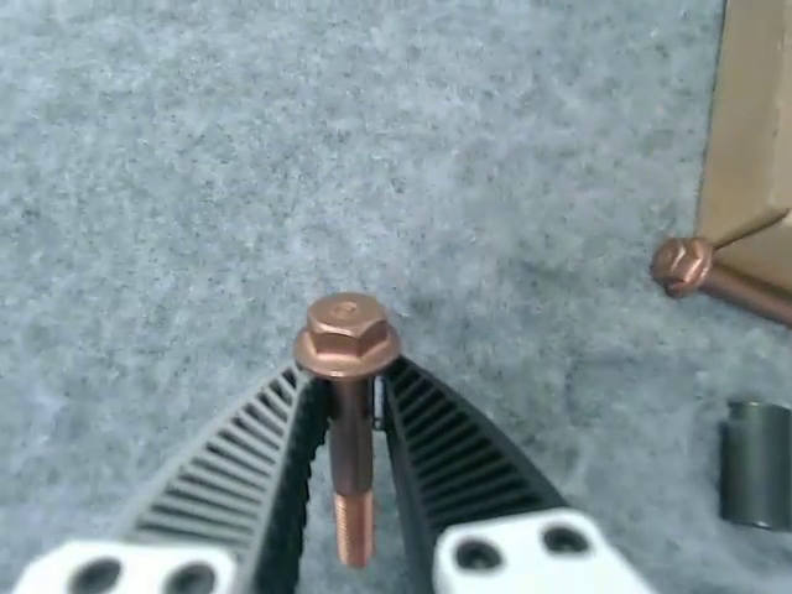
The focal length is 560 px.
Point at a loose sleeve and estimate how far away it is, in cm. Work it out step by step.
Location: (757, 459)
Edge pixels: (755, 401), (755, 526)
Size in the image = 526 - 401 = 125 px
True size ≈ 3.4 cm
Distance from the camera = focal length * true size / size in the image = 560 * 3.4 / 125 = 15.2 cm
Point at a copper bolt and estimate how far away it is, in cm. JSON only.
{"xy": [350, 427], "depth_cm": 11.3}
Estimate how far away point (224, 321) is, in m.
0.17
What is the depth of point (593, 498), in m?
0.16
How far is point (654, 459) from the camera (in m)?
0.16
